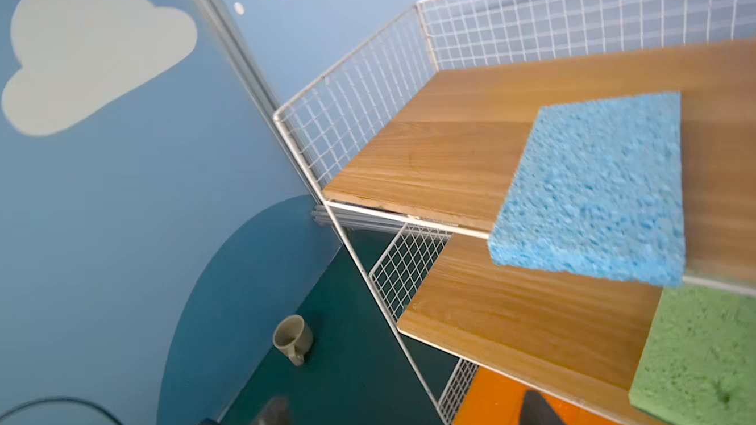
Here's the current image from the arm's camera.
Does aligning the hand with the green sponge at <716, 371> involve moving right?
yes

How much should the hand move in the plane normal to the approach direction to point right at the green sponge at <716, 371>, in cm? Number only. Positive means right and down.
20.2, 11.4

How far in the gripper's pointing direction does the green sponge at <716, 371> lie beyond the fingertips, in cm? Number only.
10.3

